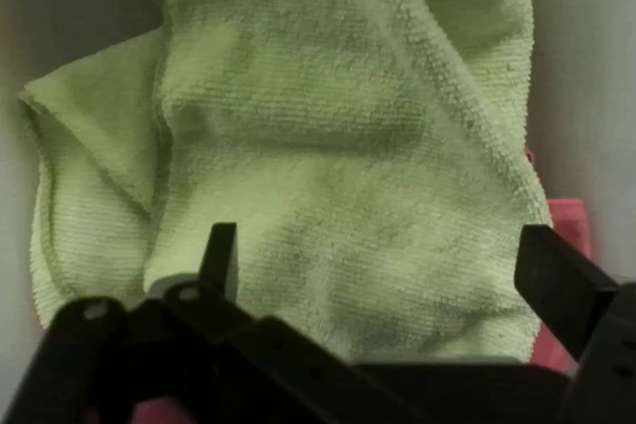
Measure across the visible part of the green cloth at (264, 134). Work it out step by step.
Physical size ≈ 19.0 cm
Opposite edges: (30, 134), (523, 134)
Size in pixels = 523 - 30 = 493 px
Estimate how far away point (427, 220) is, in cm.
19.1
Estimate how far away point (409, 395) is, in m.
0.09
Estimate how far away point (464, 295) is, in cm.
19.2
